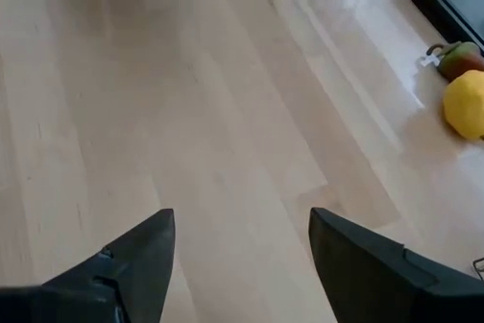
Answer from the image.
(1) Compute the distance along the gripper's forward axis from the finger tips to the yellow fruit near <480, 100>. Use centimetres.
Solution: approximately 18.6 centimeters
(2) Check the wrist cam and decide if the hand goes up or down to aim at the yellow fruit near <480, 100>.
Solution: up
(3) teleop check: sideways distance from claw to the yellow fruit near <480, 100>, in centimetres?
Solution: 23.0 centimeters right
